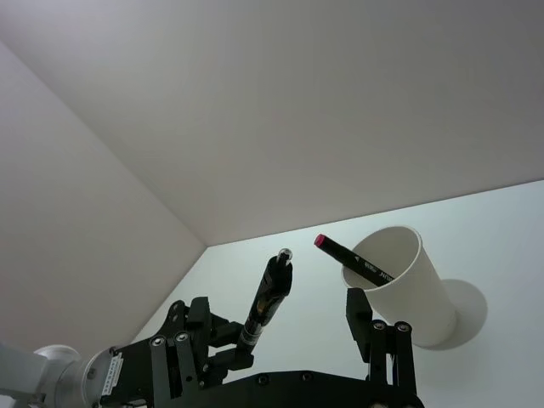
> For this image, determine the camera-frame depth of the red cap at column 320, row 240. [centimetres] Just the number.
34.8
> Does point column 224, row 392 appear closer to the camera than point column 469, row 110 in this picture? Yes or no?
Yes.
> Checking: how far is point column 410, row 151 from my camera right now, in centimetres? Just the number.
48.9
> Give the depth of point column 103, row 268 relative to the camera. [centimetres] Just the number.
86.9
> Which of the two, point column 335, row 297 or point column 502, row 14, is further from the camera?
point column 335, row 297
